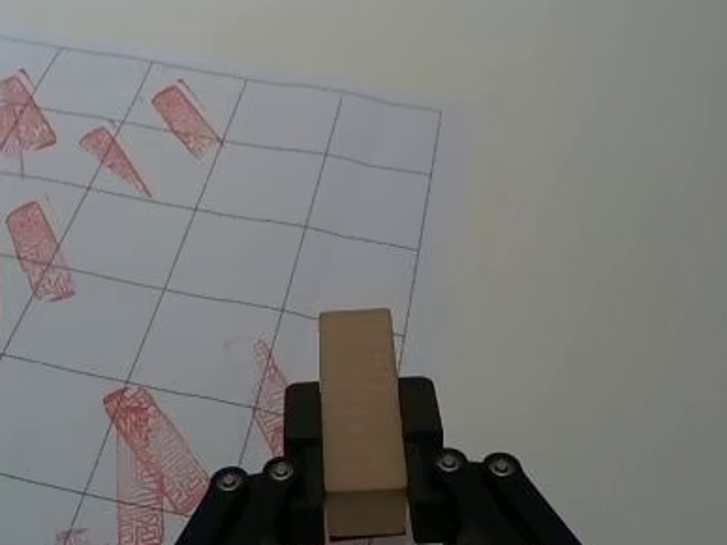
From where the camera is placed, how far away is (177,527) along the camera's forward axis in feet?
0.662

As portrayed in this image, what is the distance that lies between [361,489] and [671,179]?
0.178 meters

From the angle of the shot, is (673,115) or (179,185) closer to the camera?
(179,185)

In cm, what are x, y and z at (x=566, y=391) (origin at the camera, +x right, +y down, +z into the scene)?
(6.1, 3.6, 22.9)

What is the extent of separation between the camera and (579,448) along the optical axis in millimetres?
221

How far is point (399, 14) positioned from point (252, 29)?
0.202ft

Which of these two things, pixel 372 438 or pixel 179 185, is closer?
pixel 372 438

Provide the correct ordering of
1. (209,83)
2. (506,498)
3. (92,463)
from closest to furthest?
(506,498), (92,463), (209,83)

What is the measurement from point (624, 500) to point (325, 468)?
0.102 m

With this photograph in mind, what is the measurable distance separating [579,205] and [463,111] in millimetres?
56

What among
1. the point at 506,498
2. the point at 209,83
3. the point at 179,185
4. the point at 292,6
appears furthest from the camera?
the point at 292,6

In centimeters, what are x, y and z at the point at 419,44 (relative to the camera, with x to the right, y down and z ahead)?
(2.3, -9.3, 29.5)

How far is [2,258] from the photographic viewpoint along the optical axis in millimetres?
236

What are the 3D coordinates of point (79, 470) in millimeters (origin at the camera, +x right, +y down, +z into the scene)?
(-79, 55, 207)

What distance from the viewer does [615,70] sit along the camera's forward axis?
0.294 m

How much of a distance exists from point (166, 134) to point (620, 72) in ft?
0.589

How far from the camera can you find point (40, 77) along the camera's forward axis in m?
0.274

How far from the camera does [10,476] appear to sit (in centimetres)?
20.5

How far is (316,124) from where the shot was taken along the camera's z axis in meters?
0.272

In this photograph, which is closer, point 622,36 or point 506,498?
point 506,498

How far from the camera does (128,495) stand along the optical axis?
20.5 centimetres

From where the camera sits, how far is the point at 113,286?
0.235 m
